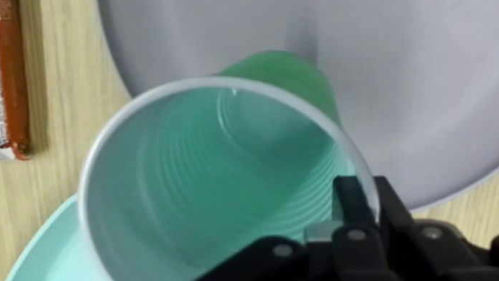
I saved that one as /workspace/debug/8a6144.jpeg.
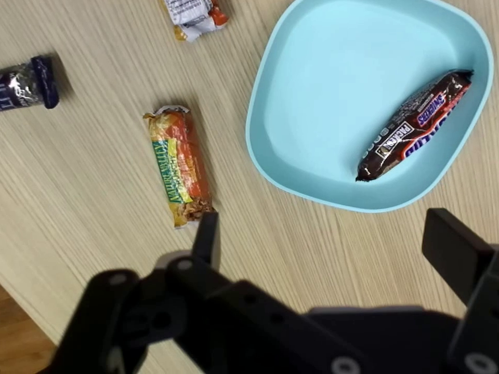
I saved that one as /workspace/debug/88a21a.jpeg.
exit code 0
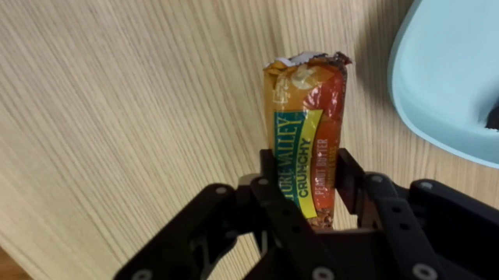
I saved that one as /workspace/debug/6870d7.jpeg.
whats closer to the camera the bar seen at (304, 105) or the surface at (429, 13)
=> bar seen at (304, 105)
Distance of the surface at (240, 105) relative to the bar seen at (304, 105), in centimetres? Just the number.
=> 9.1
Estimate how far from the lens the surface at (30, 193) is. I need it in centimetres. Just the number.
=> 24.3
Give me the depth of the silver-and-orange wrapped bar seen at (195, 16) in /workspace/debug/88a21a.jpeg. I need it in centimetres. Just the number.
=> 29.5
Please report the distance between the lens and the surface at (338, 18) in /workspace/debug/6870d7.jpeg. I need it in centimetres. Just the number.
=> 19.2
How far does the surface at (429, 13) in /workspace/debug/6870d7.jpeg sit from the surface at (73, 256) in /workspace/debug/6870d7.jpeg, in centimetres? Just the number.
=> 36.8
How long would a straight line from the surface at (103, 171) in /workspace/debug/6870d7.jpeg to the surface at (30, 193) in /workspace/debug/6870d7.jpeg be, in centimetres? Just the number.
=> 6.9
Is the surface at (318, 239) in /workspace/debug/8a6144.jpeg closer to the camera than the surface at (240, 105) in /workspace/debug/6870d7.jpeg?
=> yes
